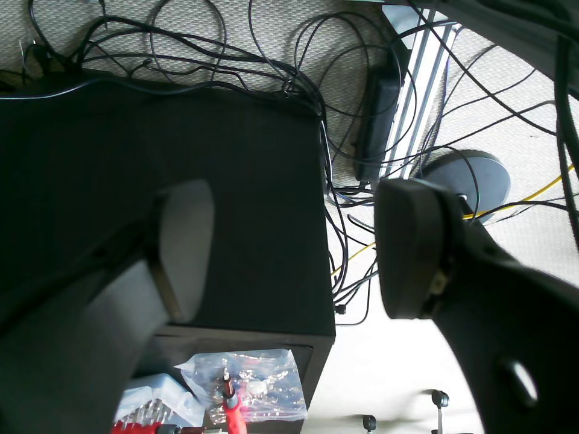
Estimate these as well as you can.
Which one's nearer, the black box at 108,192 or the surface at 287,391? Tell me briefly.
The surface at 287,391.
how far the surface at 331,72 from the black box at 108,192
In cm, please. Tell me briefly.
~42.0cm
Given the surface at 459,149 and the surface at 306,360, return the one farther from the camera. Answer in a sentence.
The surface at 459,149 lies farther out.
